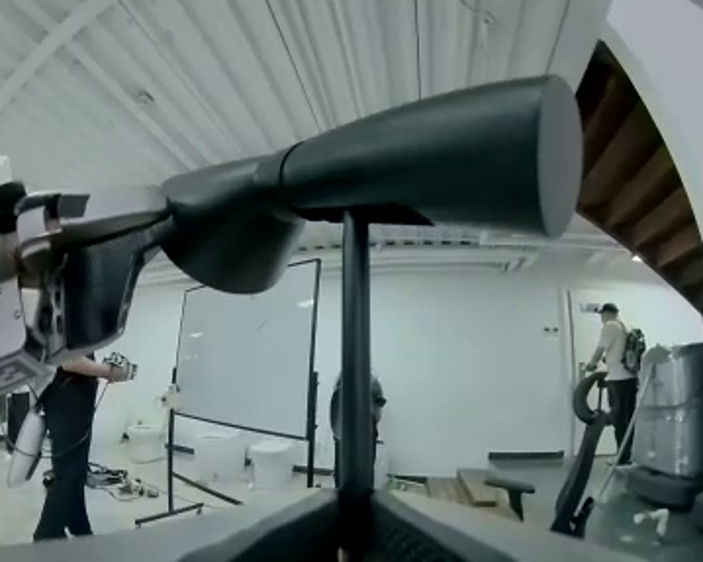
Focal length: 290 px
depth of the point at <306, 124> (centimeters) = 223.0
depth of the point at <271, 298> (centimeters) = 163.9
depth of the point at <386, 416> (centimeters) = 318.3
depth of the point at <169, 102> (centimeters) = 194.0
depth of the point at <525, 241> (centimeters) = 302.6
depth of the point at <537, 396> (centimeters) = 295.2
